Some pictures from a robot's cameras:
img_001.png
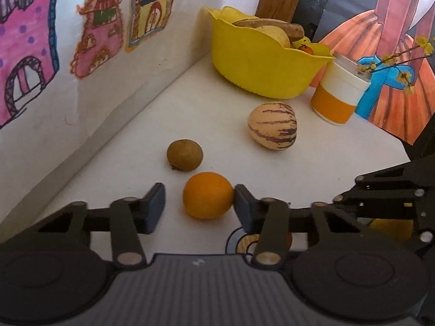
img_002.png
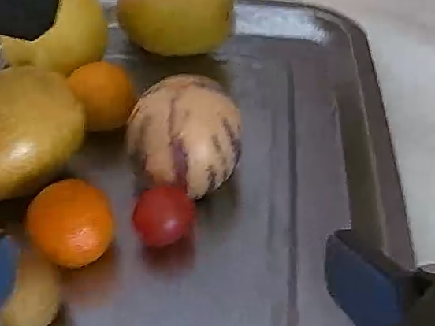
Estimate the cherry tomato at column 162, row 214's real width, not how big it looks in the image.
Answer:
0.025 m.
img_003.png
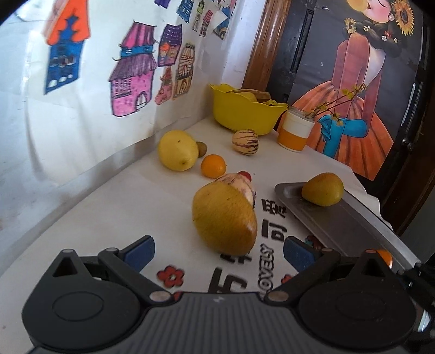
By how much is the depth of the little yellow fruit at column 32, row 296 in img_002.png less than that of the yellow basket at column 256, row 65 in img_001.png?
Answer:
0.106 m.
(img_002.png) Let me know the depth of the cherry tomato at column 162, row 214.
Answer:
0.219 m.
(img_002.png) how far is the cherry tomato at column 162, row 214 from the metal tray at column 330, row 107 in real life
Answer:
0.121 m.
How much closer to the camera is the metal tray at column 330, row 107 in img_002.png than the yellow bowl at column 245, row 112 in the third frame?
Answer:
0.135 m.
